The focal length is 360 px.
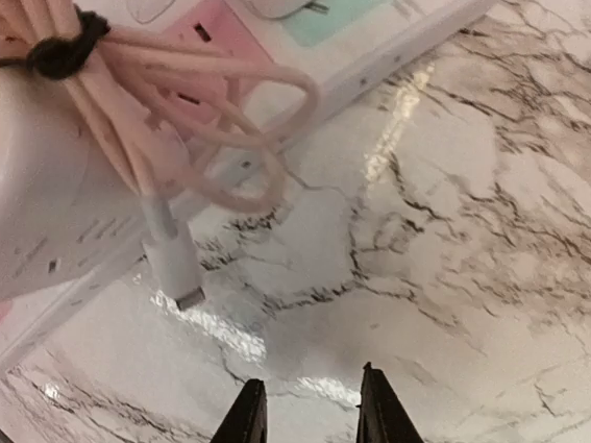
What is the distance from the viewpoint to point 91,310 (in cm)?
13.4

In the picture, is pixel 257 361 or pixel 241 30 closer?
pixel 241 30

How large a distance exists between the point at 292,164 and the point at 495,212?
0.239ft

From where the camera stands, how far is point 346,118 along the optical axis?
0.12 metres

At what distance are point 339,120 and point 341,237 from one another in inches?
1.54

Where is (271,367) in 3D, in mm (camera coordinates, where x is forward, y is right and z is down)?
(126, -9, 54)

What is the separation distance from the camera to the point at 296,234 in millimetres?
121

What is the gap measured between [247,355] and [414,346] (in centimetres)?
6.1

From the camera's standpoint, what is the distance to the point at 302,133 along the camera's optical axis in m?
0.12

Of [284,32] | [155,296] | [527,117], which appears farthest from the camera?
[155,296]

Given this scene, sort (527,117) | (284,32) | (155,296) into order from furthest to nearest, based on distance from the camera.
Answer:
(155,296)
(527,117)
(284,32)

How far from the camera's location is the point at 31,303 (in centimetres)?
10.6

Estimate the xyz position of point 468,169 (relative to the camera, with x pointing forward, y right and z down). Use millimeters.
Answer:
(113, 59, -18)

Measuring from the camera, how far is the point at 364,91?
111 mm

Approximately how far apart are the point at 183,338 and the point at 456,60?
0.471 feet

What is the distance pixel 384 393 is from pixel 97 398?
13.4 centimetres

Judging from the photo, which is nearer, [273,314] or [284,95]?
[284,95]

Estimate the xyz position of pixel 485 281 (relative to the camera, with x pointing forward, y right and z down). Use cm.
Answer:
(11.5, 6.7, 2.2)

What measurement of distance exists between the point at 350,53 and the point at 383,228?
0.190 feet

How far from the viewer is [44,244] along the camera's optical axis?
5.7 centimetres

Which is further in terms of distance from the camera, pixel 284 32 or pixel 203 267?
pixel 203 267

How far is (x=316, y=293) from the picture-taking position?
0.400 ft

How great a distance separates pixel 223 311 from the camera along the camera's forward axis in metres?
0.13
